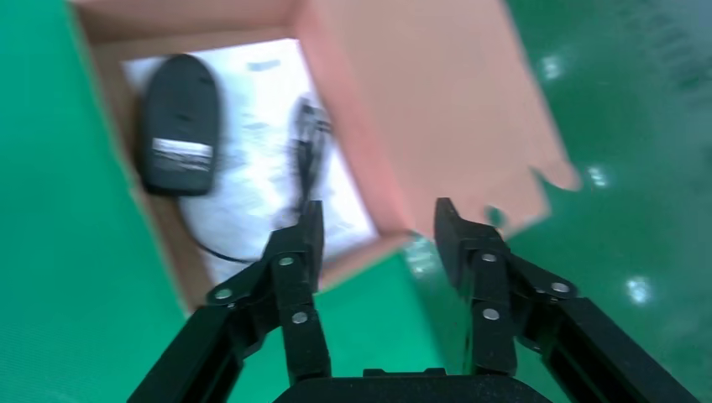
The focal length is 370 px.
need width of the mouse at <179, 124>
(Unit: millimeters)
=> 62mm
Okay, and how long is the mouse at <179, 124>? (Unit: millimeters)
=> 118mm
What's the depth of the mouse at <179, 124> in this frame? (Unit: millimeters)
=> 284mm
